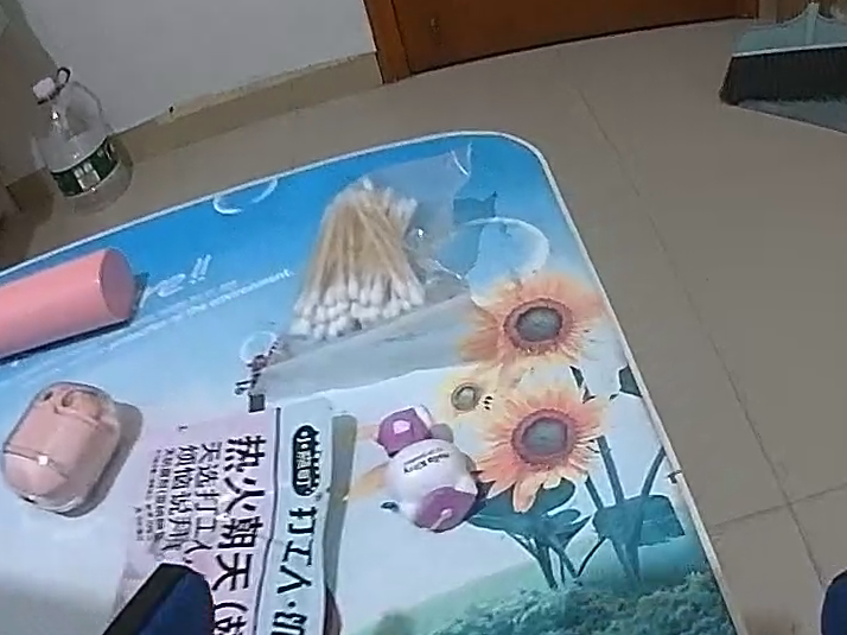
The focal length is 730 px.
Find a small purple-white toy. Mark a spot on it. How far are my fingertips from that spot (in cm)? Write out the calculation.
Where the fingertips would meet: pixel (523, 554), depth ≈ 12.9 cm
Small purple-white toy: pixel (432, 486), depth ≈ 19.1 cm
Forward = object depth - fingertip depth = 19.1 - 12.9 = 6.2 cm
Right of the fingertips ≈ -2.4 cm
Down from the fingertips ≈ -0.1 cm
Total distance = sqrt(forward^2 + right^2 + down^2) = sqrt(6.2^2 + (-2.4)^2 + (-0.1)^2) = 6.6 cm
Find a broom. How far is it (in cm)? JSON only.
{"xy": [808, 68], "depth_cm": 120.2}
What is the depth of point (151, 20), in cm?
129.7
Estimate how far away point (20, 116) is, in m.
1.34
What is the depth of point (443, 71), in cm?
152.9
